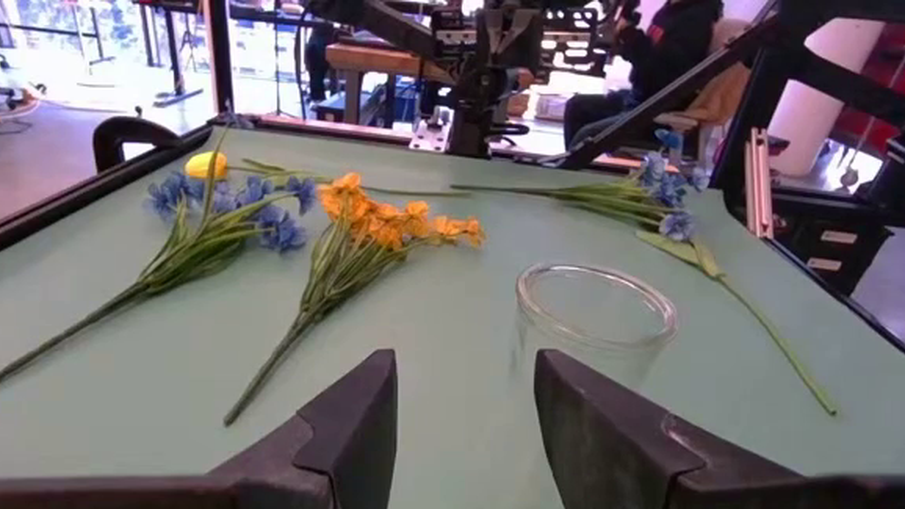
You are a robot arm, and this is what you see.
Operator: Advance the TCP 0.39 m along its approach direction: would it remain short of the green stem near 306,320? Reply YES or NO.
Robot: NO
Operator: Does reaching the green stem near 306,320 mean moving the hand left or right? Reply in plain English.
Robot: Left, as far as I can tell.
